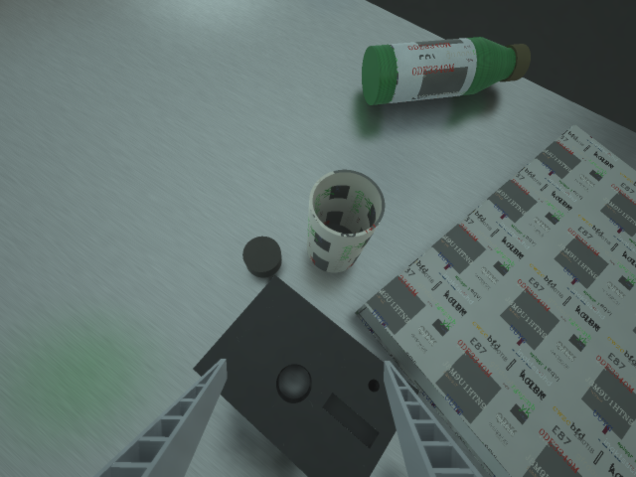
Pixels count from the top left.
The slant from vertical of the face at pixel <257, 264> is 89 deg.
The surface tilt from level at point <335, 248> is 89 deg.
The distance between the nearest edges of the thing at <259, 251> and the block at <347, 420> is 0.8 cm.
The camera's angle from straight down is 22 deg.
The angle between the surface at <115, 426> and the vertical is 90 deg.
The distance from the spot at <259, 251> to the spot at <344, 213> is 6.4 cm.
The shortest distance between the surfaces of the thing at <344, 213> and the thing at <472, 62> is 11.3 cm.
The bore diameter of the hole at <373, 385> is 0.7 cm.
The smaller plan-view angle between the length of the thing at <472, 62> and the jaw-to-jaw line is 12 deg.
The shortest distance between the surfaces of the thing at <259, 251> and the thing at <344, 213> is 1.9 cm.
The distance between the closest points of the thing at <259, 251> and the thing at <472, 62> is 15.1 cm.
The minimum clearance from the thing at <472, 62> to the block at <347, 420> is 17.4 cm.
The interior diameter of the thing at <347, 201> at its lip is 3.8 cm.
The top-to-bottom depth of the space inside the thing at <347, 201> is 6.7 cm.
